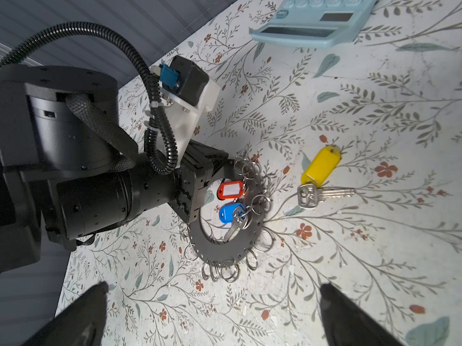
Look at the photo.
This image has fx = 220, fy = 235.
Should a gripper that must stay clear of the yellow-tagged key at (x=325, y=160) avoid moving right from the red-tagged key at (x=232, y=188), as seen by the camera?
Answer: yes
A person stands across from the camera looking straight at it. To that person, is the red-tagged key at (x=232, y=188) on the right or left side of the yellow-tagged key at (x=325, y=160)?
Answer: right
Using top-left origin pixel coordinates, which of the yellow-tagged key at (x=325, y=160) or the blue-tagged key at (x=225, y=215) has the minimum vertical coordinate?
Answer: the yellow-tagged key
